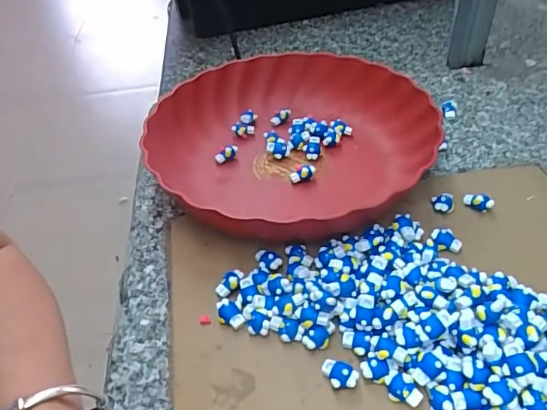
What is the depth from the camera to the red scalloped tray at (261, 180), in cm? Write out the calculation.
Opposite edges: (140, 139), (443, 137)
Real size across the line of sight ≈ 27.2 cm
Size in the image = sqrt((443 - 140)^2 + (139 - 137)^2) = 303 px
Focal length ≈ 480 px
Depth = focal length * real size / size in the image = 480 * 27.2 / 303 = 43.1 cm
